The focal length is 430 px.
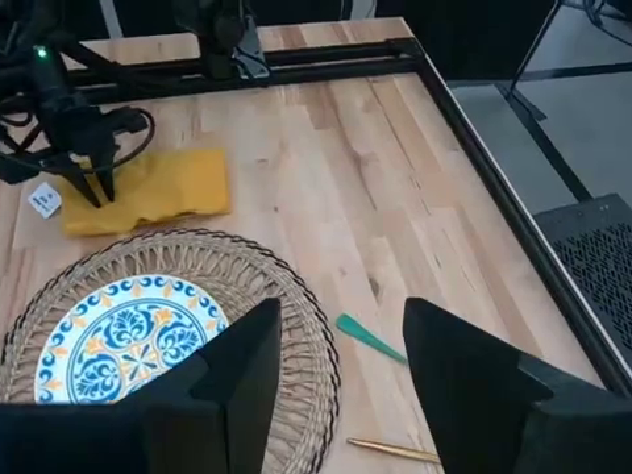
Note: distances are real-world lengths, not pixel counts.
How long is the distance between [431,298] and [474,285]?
6.5 cm

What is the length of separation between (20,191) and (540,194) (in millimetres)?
1660

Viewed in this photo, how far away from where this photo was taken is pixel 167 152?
63.4 cm

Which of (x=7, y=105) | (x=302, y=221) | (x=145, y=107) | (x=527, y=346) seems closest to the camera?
(x=7, y=105)

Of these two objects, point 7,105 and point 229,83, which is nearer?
point 7,105

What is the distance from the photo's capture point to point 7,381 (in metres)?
0.438

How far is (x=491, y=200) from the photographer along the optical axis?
64.5cm

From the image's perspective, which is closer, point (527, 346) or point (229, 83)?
point (527, 346)

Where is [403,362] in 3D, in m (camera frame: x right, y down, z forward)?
(0.100, 0.145, 0.495)

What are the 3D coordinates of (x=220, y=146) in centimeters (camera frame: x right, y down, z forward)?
(-15.0, -14.1, 66.3)

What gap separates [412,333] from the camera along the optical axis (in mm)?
99

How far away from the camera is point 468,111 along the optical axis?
1.894 metres

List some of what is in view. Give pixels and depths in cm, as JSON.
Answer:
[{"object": "small white tag", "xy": [44, 199], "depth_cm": 57.9}]

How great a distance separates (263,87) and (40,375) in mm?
556

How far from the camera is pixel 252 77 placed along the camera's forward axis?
73.4cm

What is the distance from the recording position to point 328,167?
65.7cm

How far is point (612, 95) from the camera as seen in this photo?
206.0cm

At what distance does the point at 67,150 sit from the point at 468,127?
59.7 cm
